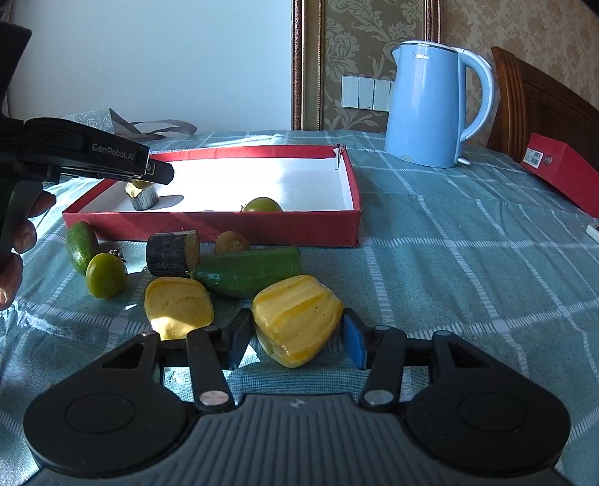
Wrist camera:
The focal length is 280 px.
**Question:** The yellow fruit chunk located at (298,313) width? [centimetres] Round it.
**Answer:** around 4 cm

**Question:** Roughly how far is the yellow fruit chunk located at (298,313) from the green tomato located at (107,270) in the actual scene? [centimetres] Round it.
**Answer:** around 15 cm

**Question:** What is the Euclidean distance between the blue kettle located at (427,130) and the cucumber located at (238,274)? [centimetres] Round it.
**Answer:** around 43 cm

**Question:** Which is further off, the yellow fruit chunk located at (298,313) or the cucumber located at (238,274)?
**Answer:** the cucumber

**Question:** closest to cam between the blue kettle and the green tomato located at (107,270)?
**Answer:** the green tomato

